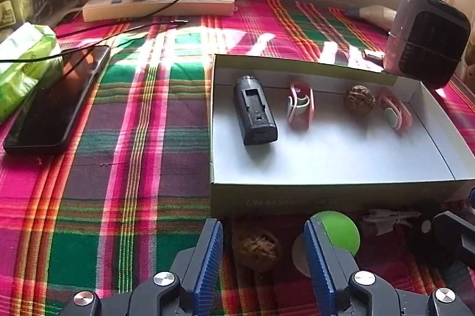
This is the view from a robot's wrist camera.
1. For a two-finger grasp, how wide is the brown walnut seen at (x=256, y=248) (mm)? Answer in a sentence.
The true width of the brown walnut seen at (x=256, y=248) is 28 mm.
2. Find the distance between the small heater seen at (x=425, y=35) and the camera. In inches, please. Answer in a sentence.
The small heater seen at (x=425, y=35) is at a depth of 11.2 in.
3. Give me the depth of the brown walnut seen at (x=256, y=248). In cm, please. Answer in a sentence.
The distance from the camera to the brown walnut seen at (x=256, y=248) is 13.8 cm.
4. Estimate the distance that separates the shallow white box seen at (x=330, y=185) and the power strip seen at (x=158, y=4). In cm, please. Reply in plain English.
Straight-line distance, the shallow white box seen at (x=330, y=185) to the power strip seen at (x=158, y=4): 37.4 cm.
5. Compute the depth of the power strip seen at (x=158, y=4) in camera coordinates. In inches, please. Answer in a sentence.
The power strip seen at (x=158, y=4) sits 13.9 in from the camera.
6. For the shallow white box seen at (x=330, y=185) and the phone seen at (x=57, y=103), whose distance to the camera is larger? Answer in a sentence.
Between the phone seen at (x=57, y=103) and the shallow white box seen at (x=330, y=185), the one that lies farther from the camera is the phone.
